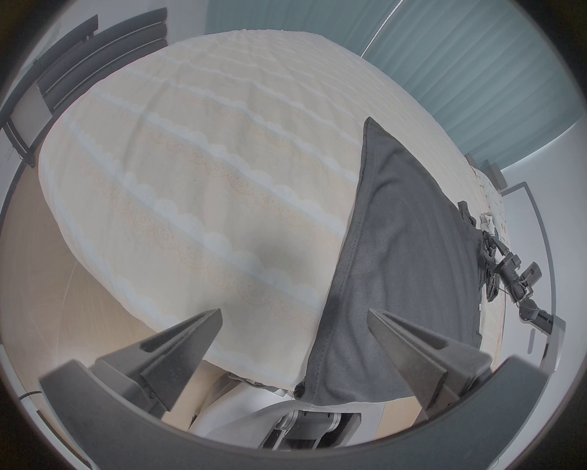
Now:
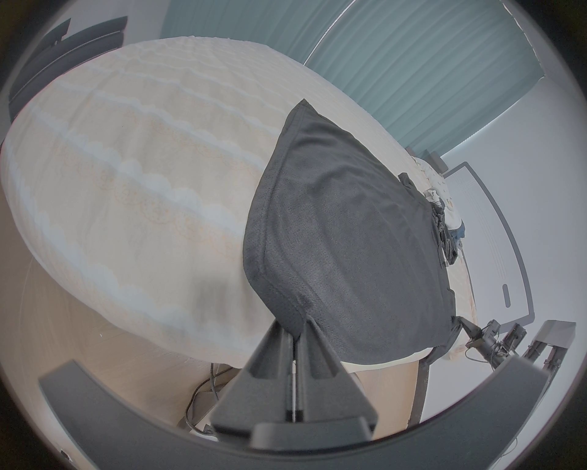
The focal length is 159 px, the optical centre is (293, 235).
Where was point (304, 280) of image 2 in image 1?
[358, 342]
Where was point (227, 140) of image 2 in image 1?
[306, 197]
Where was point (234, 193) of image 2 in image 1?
[314, 266]
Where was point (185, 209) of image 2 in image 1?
[274, 287]
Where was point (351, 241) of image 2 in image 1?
[402, 302]
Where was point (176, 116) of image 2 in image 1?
[250, 162]
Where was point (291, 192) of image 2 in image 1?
[362, 260]
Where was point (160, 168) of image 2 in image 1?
[245, 240]
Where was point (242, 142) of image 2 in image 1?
[320, 198]
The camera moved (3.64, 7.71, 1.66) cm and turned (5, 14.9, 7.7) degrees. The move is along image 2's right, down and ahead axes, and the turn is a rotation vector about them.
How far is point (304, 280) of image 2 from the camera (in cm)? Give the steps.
In image 1: (358, 342)
Lens distortion: too large to triangulate
Estimated depth ≈ 12.4 cm
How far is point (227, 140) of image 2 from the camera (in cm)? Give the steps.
In image 1: (306, 197)
Lens distortion: too large to triangulate
Estimated depth ≈ 14.8 cm
